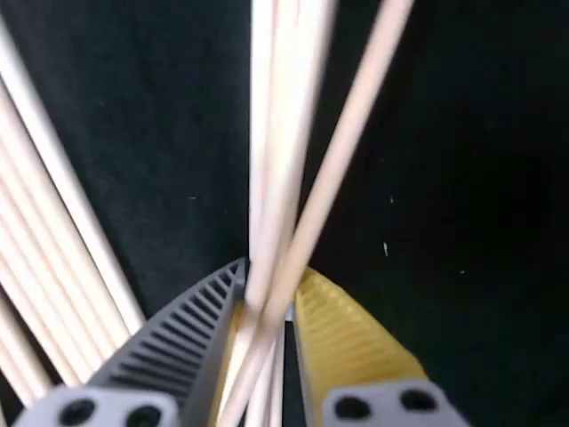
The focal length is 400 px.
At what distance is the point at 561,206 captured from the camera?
4.53 inches

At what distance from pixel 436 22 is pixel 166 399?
100 mm

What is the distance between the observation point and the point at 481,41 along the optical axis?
0.097 m

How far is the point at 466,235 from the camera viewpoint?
121 millimetres

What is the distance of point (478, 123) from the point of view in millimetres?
106

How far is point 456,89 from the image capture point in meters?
0.102

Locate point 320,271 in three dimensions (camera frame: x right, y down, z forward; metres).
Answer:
(0.015, 0.021, 0.130)

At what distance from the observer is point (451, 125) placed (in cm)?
10.6

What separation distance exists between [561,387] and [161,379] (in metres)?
0.146

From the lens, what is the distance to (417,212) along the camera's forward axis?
0.118m

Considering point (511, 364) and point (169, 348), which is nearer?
point (169, 348)

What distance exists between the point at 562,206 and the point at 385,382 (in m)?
0.077

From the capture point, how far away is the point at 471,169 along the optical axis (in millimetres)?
111

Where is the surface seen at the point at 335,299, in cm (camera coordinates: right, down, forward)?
(1.7, 2.5, 11.0)

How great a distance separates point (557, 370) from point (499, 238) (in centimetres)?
6.4

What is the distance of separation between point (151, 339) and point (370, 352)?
0.050 metres

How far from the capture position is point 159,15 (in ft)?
0.344

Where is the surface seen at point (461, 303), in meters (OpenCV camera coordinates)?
(0.061, 0.031, 0.132)

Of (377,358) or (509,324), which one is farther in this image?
(509,324)

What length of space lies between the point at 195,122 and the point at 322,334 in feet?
0.223
